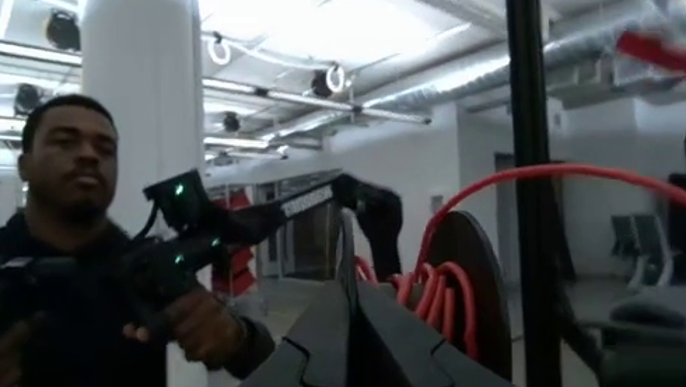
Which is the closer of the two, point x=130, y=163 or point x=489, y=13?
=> Point x=130, y=163.
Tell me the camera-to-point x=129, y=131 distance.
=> 2.35 meters.
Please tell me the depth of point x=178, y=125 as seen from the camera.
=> 2.49 meters.
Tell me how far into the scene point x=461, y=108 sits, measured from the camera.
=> 5.35 meters.
